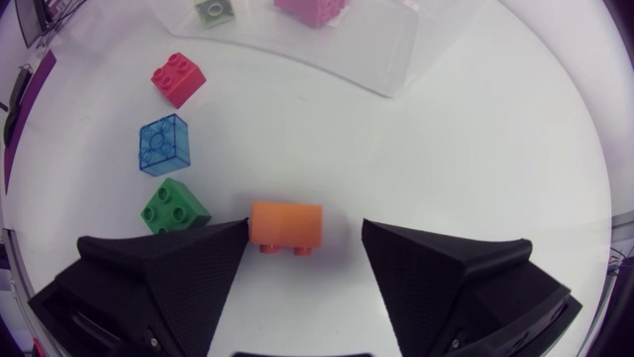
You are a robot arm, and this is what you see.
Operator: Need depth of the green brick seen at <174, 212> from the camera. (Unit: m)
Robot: It's roughly 0.107 meters from the lens.
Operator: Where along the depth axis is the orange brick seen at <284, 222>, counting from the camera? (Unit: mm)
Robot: Somewhere near 96 millimeters.
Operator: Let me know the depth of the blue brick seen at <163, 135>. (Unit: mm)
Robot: Looks like 121 millimeters.
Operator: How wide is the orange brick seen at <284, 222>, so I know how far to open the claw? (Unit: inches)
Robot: Close to 0.7 inches.
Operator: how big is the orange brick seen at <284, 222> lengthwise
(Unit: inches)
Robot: close to 1.2 inches
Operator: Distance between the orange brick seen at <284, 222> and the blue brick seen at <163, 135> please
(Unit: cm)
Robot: approx 9.5 centimeters
